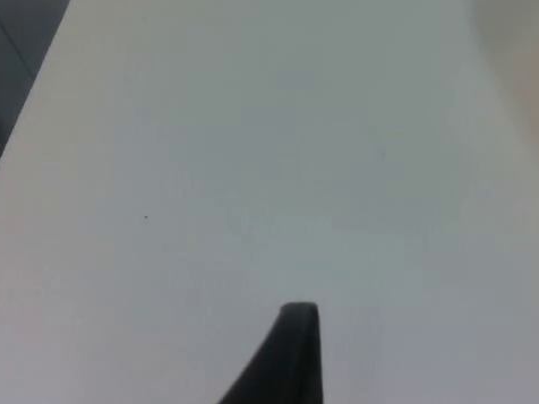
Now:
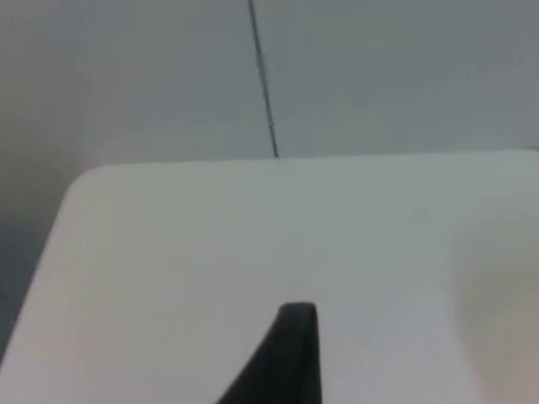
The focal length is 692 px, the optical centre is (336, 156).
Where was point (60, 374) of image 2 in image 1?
[94, 63]
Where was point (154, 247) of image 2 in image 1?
out of view
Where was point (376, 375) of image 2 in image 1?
[390, 58]
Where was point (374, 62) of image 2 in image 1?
out of view
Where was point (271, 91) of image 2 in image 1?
out of view
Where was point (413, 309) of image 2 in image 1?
[427, 13]
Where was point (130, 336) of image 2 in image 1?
[159, 38]
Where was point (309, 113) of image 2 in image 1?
out of view
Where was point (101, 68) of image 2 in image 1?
out of view
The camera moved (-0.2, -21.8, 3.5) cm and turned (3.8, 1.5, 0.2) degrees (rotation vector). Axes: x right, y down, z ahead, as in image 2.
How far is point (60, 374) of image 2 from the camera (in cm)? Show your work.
In image 1: (94, 63)
Lens distortion: small
Without the rotation = (94, 63) rotated by (-3.8, -1.5, -0.2) degrees = (75, 110)
Disparity in y = 110 − 374 = -264 px
Pixels from centre = 110 − 156 = -46 px
Depth = (focal length × move down − pixels from centre × move ahead) / disparity = (692 × (-21.8) − (-46) × 3.5) / (-264) = (-15085.6 − (-161)) / (-264) = -14924.6 / (-264) = 56.5 cm
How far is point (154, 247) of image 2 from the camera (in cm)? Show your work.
In image 1: out of view, so can't triangulate
Depth by eye ≈ 66.2 cm
